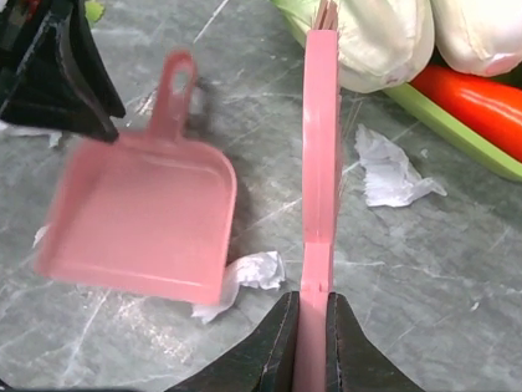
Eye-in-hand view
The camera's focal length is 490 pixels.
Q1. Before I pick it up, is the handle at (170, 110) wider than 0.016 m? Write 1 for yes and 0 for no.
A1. 1

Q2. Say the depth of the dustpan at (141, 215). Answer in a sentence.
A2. I'd estimate 0.419 m.

